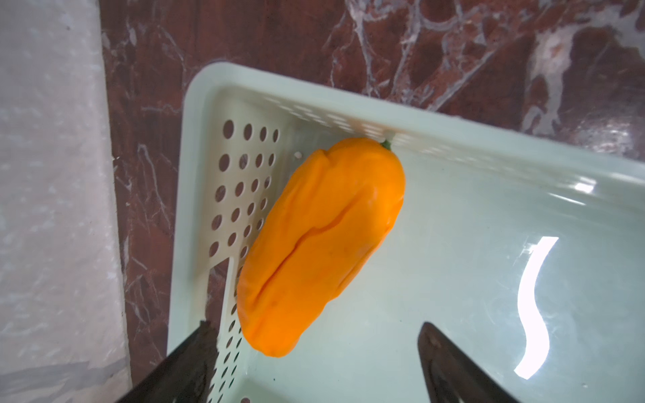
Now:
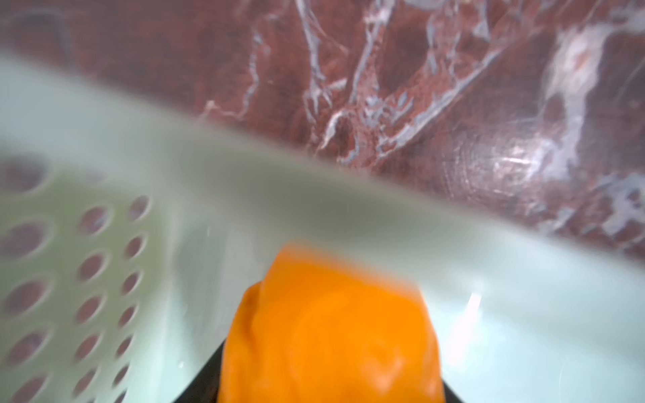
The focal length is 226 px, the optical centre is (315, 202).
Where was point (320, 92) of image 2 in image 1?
[372, 89]
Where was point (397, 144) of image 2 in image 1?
hidden
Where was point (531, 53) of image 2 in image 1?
[517, 50]
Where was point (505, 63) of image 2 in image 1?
[498, 58]
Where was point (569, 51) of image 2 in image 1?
[546, 46]
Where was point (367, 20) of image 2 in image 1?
[402, 42]
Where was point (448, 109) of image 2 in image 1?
[459, 93]
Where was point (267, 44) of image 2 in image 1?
[340, 63]
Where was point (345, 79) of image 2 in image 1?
[388, 79]
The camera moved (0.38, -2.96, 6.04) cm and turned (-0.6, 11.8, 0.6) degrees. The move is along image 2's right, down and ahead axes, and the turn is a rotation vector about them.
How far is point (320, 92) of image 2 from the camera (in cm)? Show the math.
Match in image 1: (372, 89)
Lens distortion: small, but non-square pixels can throw off triangulation
Depth by eye ~ 9.0 cm
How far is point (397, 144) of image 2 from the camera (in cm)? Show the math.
Match in image 1: hidden, so can't triangulate
Depth by eye ~ 9.2 cm
